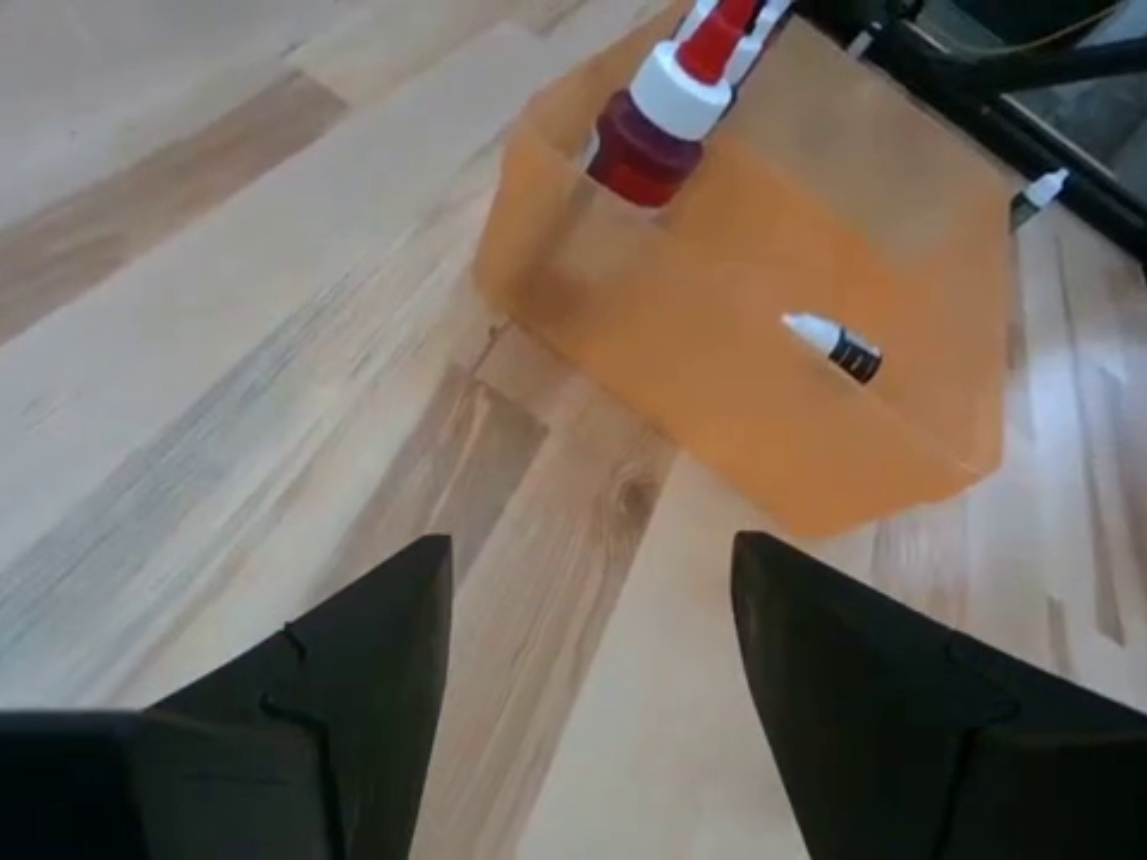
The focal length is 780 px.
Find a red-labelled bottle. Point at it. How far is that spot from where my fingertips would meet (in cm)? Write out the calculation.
Where the fingertips would meet: pixel (600, 572), depth ≈ 11.0 cm
Red-labelled bottle: pixel (658, 118), depth ≈ 22.3 cm
Ahead = object depth − fingertip depth = 22.3 − 11.0 = 11.3 cm
Right of the fingertips ≈ 2.7 cm
Down from the fingertips ≈ -11.1 cm
Distance = √(ahead² + right² + down²) = √(11.3² + 2.7² + (-11.1)²) = 16.1 cm
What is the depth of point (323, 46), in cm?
32.1
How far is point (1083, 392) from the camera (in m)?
0.463
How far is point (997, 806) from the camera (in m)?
0.054
